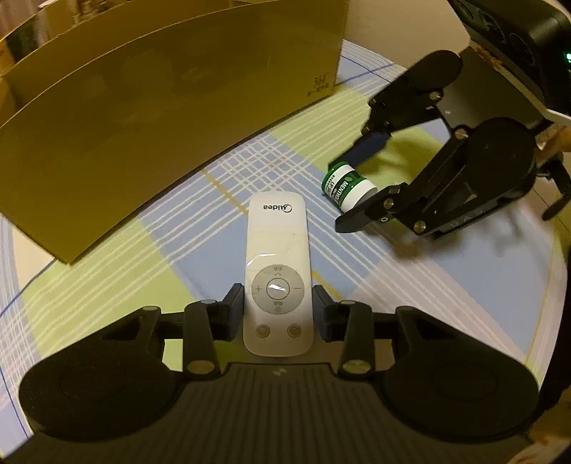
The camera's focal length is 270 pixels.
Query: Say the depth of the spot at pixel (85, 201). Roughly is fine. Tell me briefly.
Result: Depth: 0.15 m.
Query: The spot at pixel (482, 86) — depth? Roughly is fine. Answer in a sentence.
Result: The depth is 0.11 m.
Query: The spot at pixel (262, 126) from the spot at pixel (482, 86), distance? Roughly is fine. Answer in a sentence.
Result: It comes to 0.19 m.
